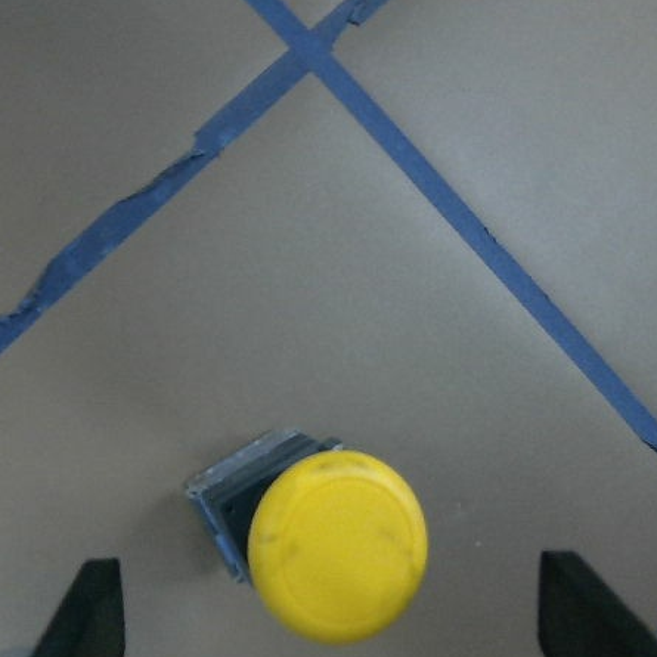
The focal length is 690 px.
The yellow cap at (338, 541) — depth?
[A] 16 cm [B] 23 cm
A
